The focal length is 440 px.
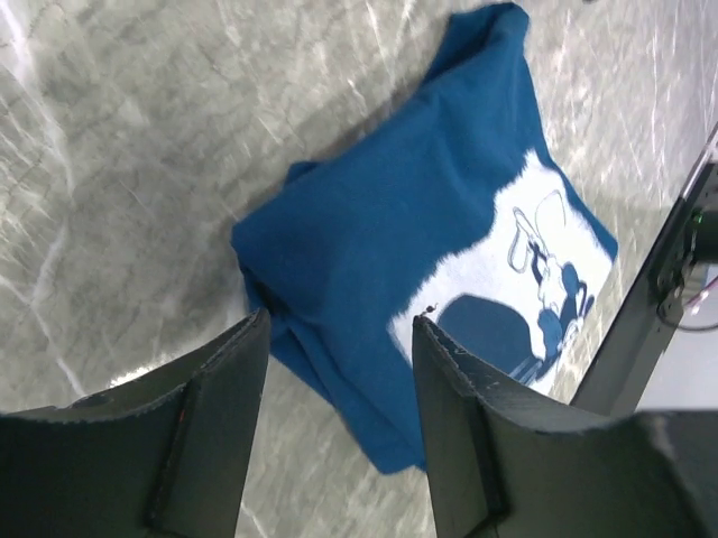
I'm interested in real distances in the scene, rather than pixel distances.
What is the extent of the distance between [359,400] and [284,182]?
4.33 inches

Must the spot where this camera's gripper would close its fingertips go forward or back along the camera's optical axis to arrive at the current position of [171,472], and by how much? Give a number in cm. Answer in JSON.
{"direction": "back", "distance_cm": 7.5}

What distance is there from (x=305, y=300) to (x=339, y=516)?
0.466 ft

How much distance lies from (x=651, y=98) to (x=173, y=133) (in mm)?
445

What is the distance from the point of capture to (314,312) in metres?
0.188

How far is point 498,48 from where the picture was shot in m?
0.216

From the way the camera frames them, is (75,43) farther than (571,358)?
No

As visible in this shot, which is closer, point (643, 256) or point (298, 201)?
point (298, 201)

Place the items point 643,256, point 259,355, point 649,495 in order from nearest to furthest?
point 649,495, point 259,355, point 643,256

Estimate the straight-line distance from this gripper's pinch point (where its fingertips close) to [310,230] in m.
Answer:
0.045

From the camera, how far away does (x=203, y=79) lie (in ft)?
0.576

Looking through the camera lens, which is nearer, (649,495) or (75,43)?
(649,495)

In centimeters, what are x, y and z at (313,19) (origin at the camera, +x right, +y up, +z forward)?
(-2.0, 11.6, 20.1)

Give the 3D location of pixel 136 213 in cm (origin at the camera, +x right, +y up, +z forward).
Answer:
(-8.5, 2.2, 16.7)

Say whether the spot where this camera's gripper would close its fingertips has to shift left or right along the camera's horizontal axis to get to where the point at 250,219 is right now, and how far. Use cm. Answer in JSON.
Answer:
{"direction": "left", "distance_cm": 3.4}

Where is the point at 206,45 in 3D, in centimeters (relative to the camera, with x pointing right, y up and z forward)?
(-6.0, 9.1, 17.5)

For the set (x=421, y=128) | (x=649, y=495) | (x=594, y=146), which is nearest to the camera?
(x=649, y=495)

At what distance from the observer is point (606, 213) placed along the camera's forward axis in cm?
38.8

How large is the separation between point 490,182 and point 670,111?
1.140ft

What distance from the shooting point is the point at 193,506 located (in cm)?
8.4

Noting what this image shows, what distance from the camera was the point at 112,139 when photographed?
16.0 cm

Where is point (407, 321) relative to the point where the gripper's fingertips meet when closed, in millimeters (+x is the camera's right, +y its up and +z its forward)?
(31, -7, 71)

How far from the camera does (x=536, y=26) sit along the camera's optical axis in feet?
0.979

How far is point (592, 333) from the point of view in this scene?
0.402 metres

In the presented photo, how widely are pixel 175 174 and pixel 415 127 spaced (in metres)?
0.102

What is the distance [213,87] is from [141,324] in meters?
0.100

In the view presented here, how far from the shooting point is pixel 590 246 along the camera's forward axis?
31.0 cm
